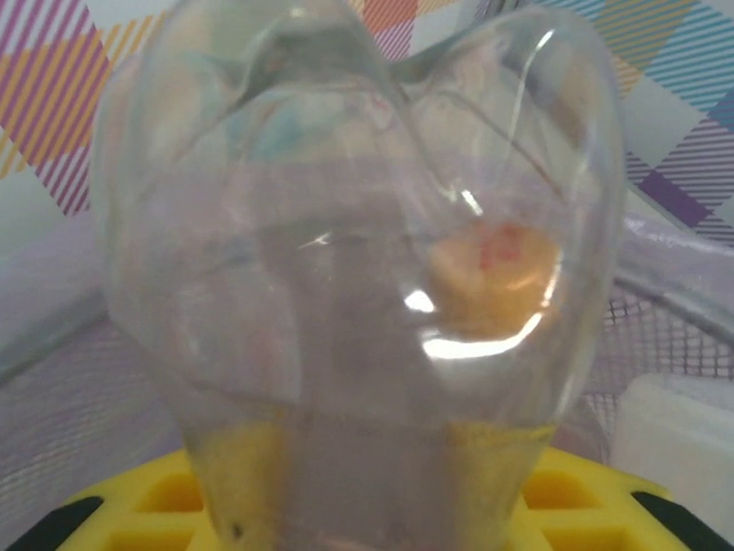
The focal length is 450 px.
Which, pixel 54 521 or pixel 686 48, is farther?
pixel 686 48

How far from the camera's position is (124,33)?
0.334 metres

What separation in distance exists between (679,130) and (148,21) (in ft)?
1.943

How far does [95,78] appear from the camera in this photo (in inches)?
13.55

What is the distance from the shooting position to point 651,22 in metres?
0.515

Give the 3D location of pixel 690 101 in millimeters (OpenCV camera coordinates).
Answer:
(389, -206, 524)

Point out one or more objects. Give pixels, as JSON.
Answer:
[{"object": "clear bottle", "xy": [357, 288]}]

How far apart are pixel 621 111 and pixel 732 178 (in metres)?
0.152

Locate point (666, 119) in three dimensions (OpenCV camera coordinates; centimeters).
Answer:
(38.0, -19.5, 55.3)

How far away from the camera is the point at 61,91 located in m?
0.334

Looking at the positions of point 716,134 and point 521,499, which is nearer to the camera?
point 521,499

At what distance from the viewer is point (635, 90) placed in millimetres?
563

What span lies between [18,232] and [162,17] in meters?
0.223

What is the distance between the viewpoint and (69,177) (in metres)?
0.387

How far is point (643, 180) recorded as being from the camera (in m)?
0.611

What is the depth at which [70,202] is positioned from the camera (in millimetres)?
406

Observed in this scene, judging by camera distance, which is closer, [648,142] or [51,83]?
[51,83]

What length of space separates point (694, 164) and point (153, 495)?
68.4 centimetres
